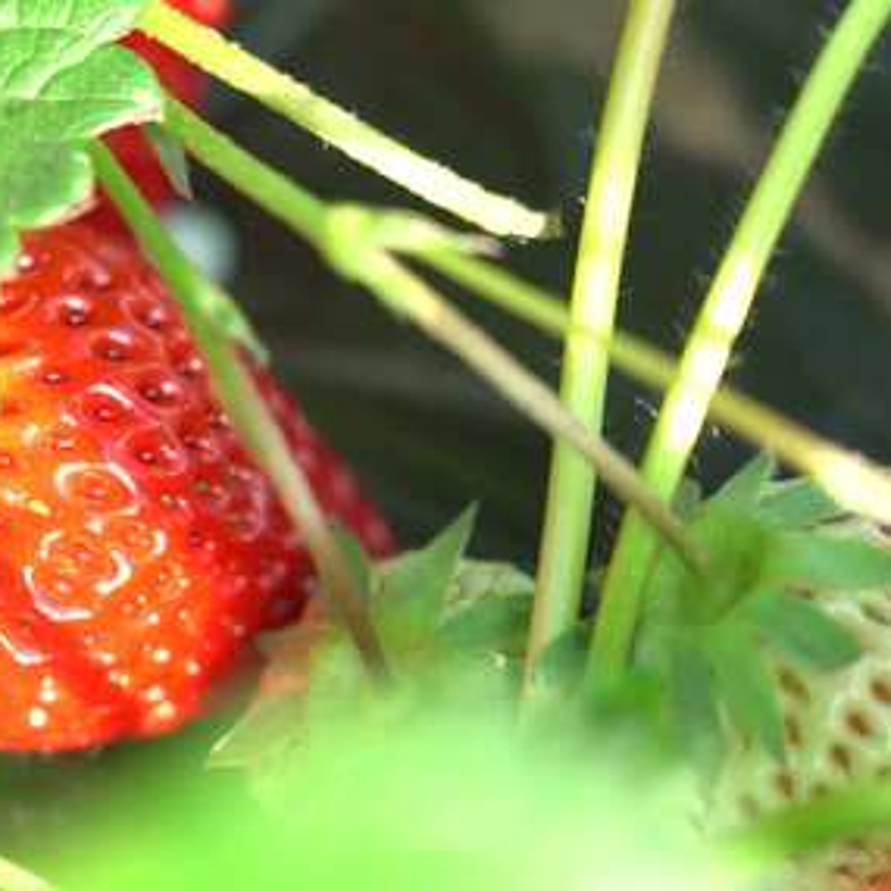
Q1. What width must the gripper clear to close on the strawberry stem at x=248, y=407?
A1. About 0.2cm.

Q2. Which object has the greater depth, the strawberry stem at x=248, y=407 or the red strawberry at x=92, y=523?
A2. The red strawberry.

Q3. Taking depth into account, what's the distance between the strawberry stem at x=248, y=407 and the red strawberry at x=92, y=523?
A3. About 6.1cm.

